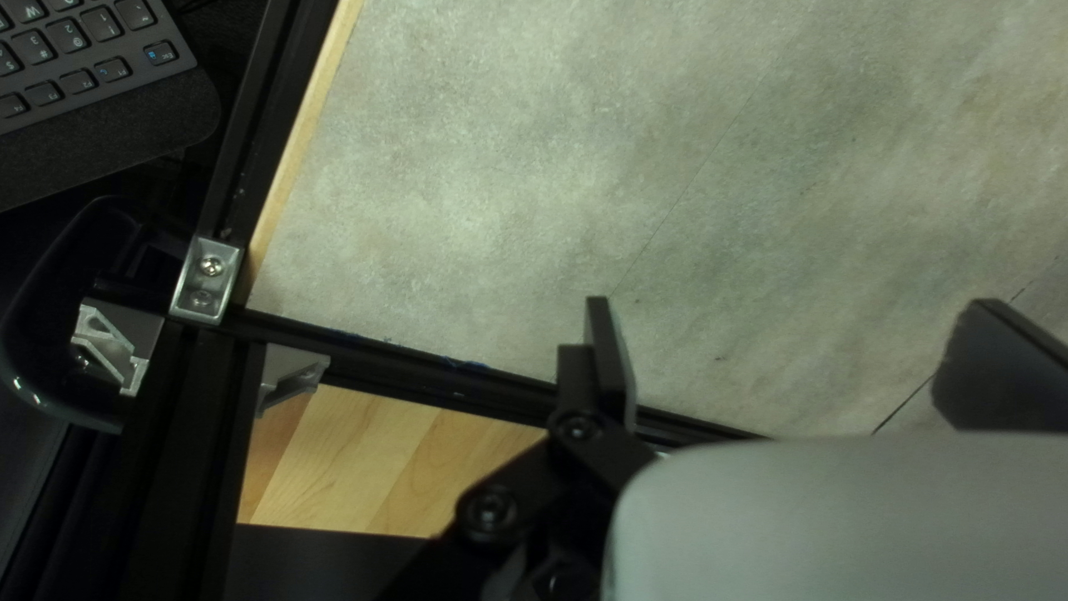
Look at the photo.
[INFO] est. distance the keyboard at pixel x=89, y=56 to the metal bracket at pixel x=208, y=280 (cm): 19.0
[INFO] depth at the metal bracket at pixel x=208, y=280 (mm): 248
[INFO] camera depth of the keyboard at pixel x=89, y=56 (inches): 13.0
